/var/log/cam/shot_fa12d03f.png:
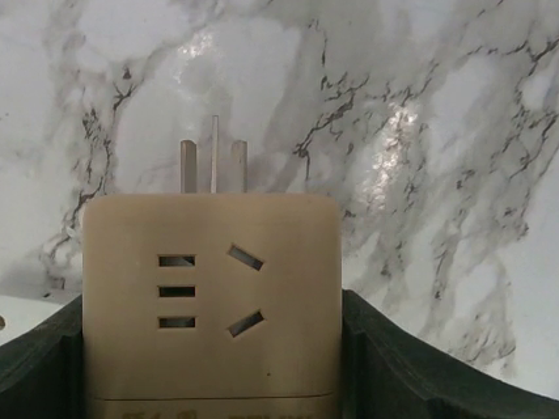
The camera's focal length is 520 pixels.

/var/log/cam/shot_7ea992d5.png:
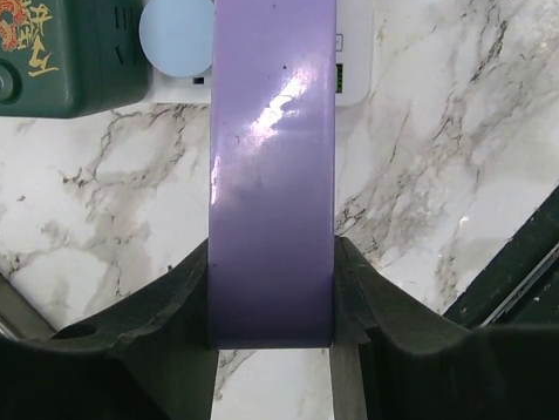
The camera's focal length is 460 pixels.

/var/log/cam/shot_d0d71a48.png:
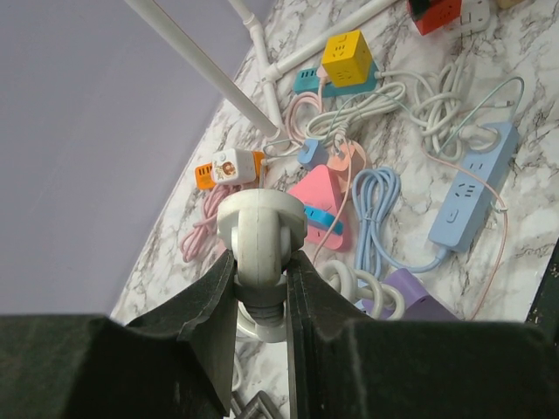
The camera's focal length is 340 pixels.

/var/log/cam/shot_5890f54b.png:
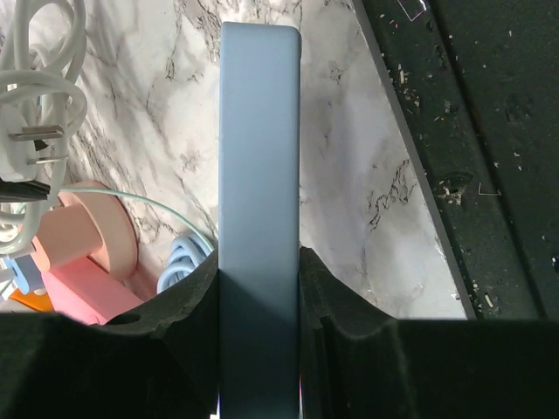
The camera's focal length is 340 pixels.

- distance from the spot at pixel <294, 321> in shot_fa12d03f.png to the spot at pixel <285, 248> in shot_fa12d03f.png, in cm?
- Roughly 1.5 cm.
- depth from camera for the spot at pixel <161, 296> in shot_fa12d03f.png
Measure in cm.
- Roughly 10.3 cm.
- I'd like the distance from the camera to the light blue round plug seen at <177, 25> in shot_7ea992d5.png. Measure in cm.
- Roughly 18.4 cm.
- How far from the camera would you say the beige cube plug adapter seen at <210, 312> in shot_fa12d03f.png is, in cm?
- Roughly 10.3 cm.
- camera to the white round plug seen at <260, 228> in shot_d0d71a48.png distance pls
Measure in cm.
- Roughly 11.5 cm.
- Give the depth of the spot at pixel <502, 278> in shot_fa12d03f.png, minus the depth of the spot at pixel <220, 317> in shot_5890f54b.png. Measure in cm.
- 8.4 cm.
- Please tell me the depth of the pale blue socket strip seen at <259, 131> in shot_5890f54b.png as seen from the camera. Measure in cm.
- Roughly 11.5 cm.
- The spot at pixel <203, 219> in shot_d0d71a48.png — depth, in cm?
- Roughly 64.8 cm.
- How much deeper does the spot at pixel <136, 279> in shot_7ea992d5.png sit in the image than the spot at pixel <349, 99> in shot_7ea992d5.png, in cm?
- Roughly 8.3 cm.
